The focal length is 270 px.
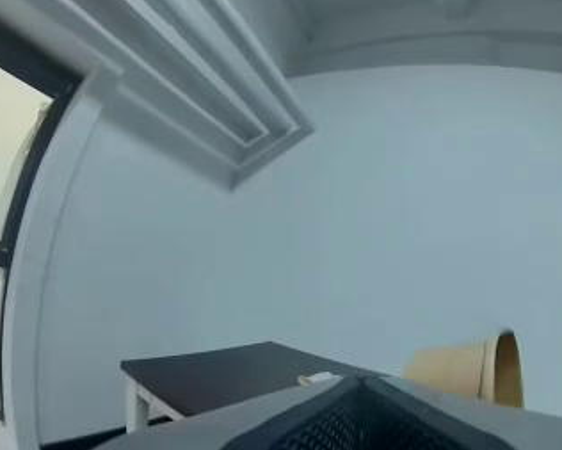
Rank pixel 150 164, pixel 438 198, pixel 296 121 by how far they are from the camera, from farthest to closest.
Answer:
pixel 296 121 → pixel 150 164 → pixel 438 198

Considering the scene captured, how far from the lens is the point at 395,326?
48.95 inches

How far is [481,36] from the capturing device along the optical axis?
1.687 metres

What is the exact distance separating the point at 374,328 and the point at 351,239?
53.2cm

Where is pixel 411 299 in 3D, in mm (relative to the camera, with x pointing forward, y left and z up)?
(1241, -664, -390)

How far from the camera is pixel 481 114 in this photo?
1323mm

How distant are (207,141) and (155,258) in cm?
90.4

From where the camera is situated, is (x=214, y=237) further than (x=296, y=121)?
Yes

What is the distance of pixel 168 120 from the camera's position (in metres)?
1.745

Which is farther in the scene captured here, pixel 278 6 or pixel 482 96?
pixel 278 6

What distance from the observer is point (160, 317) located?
1778mm

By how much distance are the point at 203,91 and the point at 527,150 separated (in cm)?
213.1

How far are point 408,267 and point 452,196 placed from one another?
481 mm

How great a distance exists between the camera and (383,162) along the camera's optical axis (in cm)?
158.5

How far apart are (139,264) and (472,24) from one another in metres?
3.283

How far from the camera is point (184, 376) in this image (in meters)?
0.861

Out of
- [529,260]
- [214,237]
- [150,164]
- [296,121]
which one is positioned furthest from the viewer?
[214,237]

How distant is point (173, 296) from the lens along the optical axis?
1.864 meters

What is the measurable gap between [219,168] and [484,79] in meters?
2.034

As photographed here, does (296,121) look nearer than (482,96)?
No

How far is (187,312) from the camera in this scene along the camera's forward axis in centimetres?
195.1

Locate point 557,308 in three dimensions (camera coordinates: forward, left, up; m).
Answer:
(0.809, -1.297, -0.393)

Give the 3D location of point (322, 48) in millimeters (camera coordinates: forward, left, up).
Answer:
(2553, -339, 1830)
